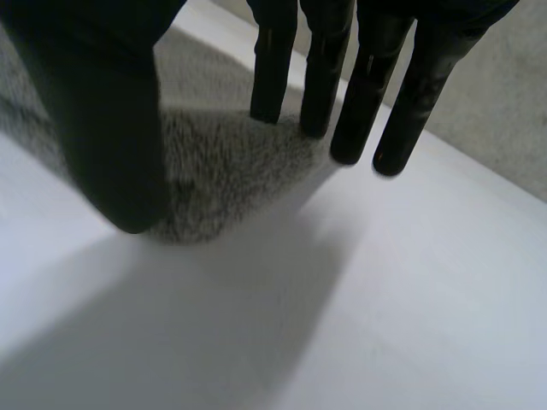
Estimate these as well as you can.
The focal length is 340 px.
If I'm looking through this camera, how far away is the spot at pixel (482, 143), in cm? Digits only.
57.2
If I'm looking through this camera, how far away is the spot at pixel (538, 120), in cm? Digits only.
52.5
If I'm looking through this camera, how far away is the spot at pixel (533, 102), in cm? Digits only.
52.1
